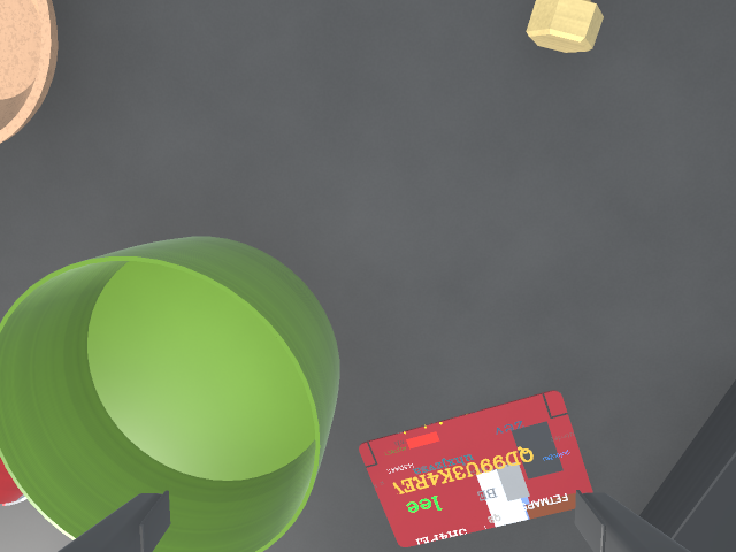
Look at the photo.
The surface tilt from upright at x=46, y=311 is 2°.
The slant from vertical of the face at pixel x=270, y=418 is 90°.
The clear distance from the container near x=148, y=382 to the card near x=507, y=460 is 17 mm.
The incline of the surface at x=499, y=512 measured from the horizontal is 0°.
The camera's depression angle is 75°.
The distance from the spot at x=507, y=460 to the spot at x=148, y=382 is 153 mm.
